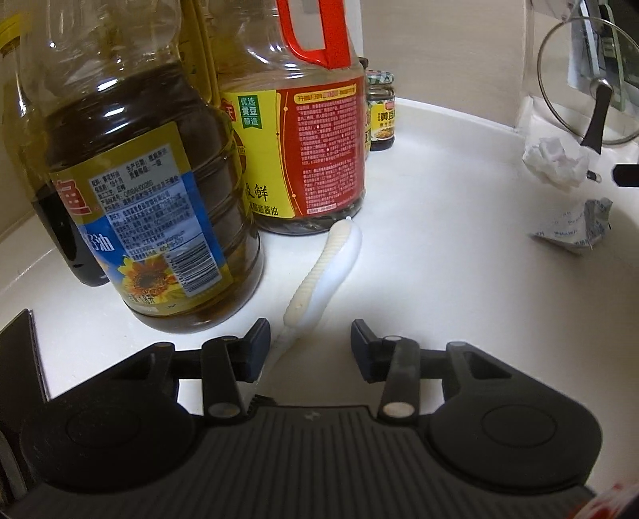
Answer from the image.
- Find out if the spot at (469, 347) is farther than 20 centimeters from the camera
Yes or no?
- No.
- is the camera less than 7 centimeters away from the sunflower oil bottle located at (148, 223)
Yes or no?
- No.
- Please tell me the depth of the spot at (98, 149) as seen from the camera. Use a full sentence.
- Measured from the camera, the spot at (98, 149) is 9.5 centimeters away.
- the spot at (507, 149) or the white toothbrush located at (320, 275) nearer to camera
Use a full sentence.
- Measured from the camera, the closer of the spot at (507, 149) and the white toothbrush located at (320, 275) is the white toothbrush located at (320, 275).
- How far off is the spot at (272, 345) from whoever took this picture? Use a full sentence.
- As far as I can tell, the spot at (272, 345) is 17.3 centimeters from the camera.
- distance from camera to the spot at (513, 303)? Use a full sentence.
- The estimated depth of the spot at (513, 303) from the camera is 17.5 centimeters.
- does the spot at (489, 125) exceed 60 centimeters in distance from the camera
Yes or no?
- No.
